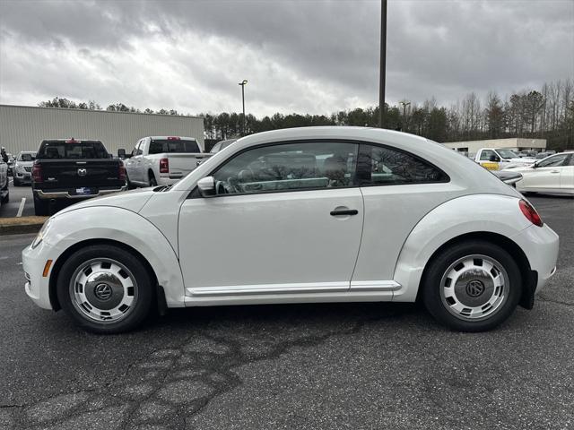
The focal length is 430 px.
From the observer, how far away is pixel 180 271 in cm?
329

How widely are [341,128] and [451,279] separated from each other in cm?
148

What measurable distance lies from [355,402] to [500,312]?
1.56 m

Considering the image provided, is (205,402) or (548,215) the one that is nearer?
(205,402)

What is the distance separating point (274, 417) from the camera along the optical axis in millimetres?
2326

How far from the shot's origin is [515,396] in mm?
2500

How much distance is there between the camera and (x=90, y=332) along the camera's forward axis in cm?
341

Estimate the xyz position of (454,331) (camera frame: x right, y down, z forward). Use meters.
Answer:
(1.32, 0.92, 3.36)

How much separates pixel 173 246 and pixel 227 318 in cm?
87

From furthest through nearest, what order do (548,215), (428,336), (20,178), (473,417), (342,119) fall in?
(342,119), (20,178), (548,215), (428,336), (473,417)

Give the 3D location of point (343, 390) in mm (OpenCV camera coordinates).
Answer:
(341, 1066, 2592)

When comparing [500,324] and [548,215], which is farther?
[548,215]

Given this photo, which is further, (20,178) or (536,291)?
(20,178)

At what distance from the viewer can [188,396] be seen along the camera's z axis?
254 centimetres

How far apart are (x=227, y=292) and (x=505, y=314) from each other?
216 centimetres

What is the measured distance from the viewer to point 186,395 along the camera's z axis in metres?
2.54

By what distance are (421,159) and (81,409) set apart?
289 cm

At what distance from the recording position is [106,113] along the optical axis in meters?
38.7

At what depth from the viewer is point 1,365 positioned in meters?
2.95

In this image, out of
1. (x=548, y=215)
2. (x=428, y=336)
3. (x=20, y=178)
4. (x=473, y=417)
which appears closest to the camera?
(x=473, y=417)

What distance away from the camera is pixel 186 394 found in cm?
255

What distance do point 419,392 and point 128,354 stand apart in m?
2.01

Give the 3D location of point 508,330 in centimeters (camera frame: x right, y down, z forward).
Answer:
(176, 92, 339)
